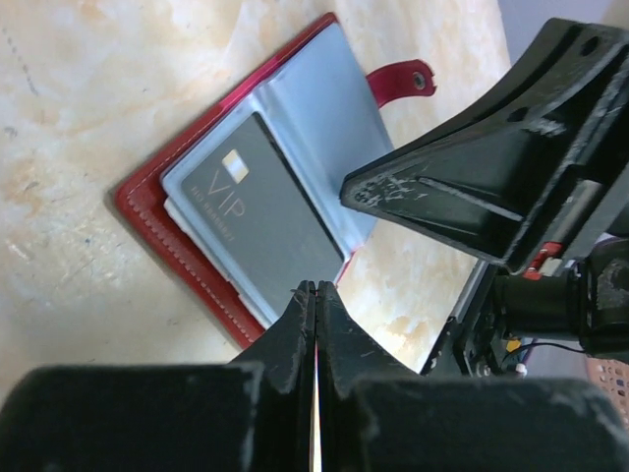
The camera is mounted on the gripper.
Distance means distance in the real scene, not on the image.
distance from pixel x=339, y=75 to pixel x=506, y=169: 9 centimetres
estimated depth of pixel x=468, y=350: 32 centimetres
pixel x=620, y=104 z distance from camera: 16 centimetres
